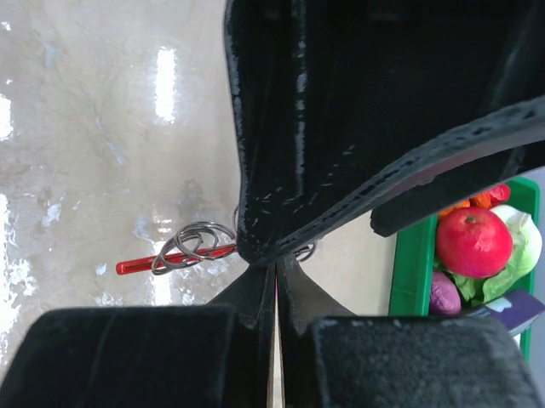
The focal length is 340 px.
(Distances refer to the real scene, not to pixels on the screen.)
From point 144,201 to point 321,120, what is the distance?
259 millimetres

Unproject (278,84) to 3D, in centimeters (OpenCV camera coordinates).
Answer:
(0.0, -3.3, 8.8)

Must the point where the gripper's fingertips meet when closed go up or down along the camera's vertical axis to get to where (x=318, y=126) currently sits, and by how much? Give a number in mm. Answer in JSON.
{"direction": "up", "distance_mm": 38}

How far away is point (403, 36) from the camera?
64 millimetres

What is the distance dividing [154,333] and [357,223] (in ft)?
1.323

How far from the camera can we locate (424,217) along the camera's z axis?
15.7cm

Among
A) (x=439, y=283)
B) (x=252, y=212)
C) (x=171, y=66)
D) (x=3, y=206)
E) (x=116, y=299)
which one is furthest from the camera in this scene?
(x=439, y=283)

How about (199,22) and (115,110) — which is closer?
(115,110)

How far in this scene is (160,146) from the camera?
31.1cm

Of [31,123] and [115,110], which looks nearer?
[31,123]

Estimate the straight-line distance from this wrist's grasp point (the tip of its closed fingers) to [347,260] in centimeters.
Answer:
27.9

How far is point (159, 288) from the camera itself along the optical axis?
1.010 feet

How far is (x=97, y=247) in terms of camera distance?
11.21 inches

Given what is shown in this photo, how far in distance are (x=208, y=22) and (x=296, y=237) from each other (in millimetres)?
321

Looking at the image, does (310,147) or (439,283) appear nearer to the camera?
(310,147)

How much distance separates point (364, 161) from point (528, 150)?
0.092m

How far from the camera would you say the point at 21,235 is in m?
0.260

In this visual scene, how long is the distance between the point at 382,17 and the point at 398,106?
0.018 m

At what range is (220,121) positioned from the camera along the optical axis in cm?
33.9

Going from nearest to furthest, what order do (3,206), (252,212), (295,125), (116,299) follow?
(295,125) → (252,212) → (3,206) → (116,299)

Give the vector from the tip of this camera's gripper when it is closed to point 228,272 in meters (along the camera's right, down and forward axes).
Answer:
(-0.050, 0.046, 0.190)

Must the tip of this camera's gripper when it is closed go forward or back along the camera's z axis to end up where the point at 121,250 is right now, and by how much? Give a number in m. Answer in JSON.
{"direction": "forward", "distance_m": 0.144}

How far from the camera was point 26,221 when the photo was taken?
26.2 cm

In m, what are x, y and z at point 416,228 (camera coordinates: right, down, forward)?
(0.172, 0.024, 0.418)

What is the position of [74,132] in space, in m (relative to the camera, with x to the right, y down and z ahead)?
(-0.172, -0.065, 0.278)

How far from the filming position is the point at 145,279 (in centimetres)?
30.2

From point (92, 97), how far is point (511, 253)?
0.448 meters
